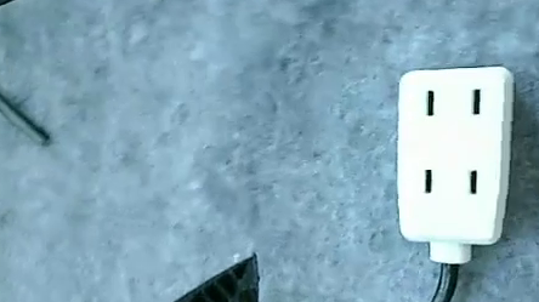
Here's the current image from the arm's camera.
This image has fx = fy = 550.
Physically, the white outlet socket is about 45 mm in length.
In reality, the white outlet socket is 28 mm wide.
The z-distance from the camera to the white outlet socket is 140 mm.
